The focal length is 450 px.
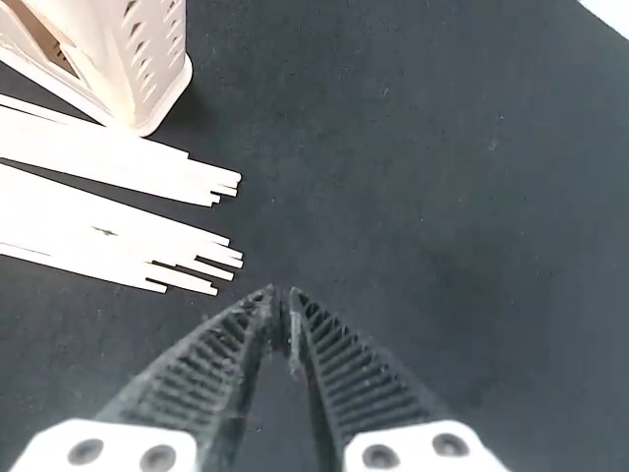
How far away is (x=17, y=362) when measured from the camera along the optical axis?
26.5 centimetres

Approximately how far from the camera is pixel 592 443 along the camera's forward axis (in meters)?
0.36

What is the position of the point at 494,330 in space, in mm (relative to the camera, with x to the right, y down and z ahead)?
(141, 76, 341)

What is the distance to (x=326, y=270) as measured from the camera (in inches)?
12.32

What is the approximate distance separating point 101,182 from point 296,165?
0.13m

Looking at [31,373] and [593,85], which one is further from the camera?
[593,85]

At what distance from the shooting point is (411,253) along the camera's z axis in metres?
0.33

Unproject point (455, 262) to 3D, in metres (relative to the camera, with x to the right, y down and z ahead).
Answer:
(0.110, 0.023, 0.337)

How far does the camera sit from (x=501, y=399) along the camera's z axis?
339 millimetres

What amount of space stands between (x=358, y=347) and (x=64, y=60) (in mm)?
217

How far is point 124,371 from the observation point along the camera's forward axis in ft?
0.91

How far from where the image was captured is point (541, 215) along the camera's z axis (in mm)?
358

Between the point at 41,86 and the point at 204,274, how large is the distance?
0.15m

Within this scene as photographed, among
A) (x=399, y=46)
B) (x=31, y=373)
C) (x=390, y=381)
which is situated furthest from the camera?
(x=399, y=46)

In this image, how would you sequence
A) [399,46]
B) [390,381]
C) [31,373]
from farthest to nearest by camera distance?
1. [399,46]
2. [31,373]
3. [390,381]

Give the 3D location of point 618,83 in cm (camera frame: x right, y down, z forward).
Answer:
(26.9, -12.8, 38.8)

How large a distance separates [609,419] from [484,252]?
0.18 meters

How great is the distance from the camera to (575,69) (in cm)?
37.7

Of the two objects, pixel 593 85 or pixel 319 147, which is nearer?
pixel 319 147

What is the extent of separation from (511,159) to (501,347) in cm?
14.6

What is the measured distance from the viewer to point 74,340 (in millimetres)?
273

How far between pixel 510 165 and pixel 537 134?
0.122 feet
